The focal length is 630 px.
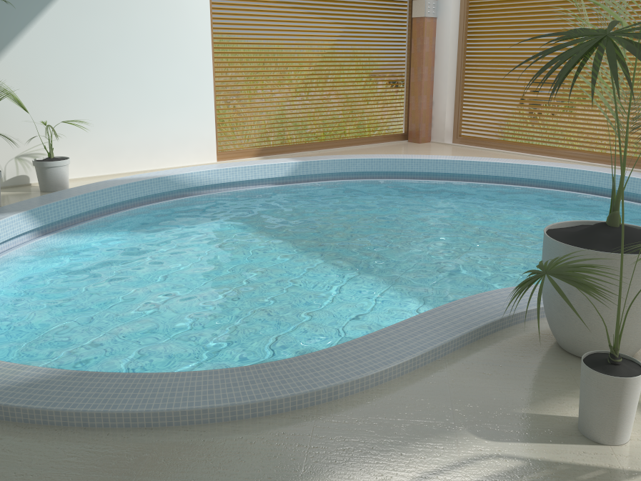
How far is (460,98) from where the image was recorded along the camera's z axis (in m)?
11.3

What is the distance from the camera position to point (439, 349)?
3378 millimetres

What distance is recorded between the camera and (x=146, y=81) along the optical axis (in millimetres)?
8476

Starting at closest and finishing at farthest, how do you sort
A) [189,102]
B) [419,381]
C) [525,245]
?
1. [419,381]
2. [525,245]
3. [189,102]

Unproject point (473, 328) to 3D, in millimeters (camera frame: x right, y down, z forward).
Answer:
(865, 497, 3578)

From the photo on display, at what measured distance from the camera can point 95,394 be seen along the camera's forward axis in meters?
2.90

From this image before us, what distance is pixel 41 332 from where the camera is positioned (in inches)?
171

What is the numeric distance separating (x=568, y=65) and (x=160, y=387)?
2.19m

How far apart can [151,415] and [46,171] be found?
5.44m

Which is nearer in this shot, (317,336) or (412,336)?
(412,336)

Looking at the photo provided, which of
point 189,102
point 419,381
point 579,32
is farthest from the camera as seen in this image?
point 189,102

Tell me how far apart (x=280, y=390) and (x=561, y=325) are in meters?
1.54

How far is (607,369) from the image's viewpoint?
2.60 m

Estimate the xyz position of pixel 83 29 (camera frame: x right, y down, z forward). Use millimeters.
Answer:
(-2926, -2601, 7834)

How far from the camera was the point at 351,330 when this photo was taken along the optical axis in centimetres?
436

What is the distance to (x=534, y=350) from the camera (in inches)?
137

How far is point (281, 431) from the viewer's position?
2753 millimetres

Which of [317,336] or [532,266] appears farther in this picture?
[532,266]

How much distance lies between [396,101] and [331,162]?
772cm

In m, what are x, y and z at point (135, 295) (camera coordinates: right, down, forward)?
(-1.45, 0.43, 5.00)

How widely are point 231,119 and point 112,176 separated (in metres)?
8.72

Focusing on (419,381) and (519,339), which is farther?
(519,339)

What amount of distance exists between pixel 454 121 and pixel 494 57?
4.27 feet
